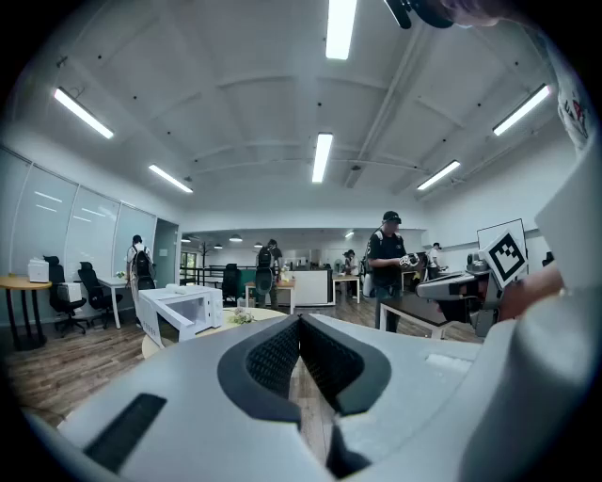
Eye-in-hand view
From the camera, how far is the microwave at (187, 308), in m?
That's 0.820m.
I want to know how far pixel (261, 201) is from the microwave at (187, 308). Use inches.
Roughly 147.9in.
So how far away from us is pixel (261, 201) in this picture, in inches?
Close to 162.3in.
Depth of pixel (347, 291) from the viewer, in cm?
534.2cm or so.
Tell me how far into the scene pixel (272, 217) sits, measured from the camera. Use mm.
Close to 4054mm.
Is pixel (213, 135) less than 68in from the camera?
no
